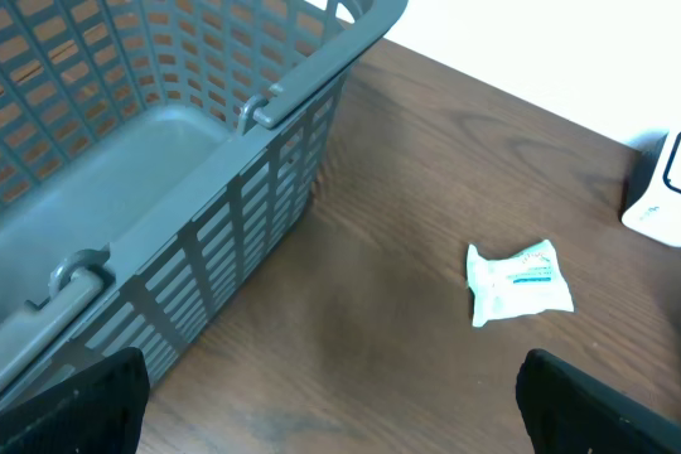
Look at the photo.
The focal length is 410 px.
* **the packet L/R of the fingertips:** Right
* **the grey basket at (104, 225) offset from gripper (L/R):** 9 inches to the left
